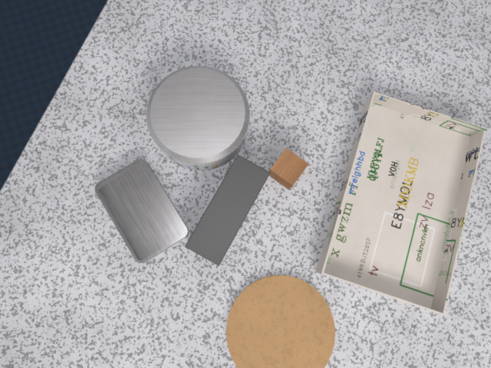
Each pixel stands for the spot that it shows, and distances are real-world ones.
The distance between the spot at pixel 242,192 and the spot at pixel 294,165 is 5 centimetres.
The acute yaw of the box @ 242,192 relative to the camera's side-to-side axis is 61°.
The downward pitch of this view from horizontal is 80°.
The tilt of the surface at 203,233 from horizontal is 0°.
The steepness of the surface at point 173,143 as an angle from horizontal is 0°.
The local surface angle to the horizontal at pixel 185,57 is 0°.
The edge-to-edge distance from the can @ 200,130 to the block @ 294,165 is 3 centimetres.
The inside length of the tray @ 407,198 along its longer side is 16 centimetres.
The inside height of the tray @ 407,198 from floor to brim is 2 centimetres.
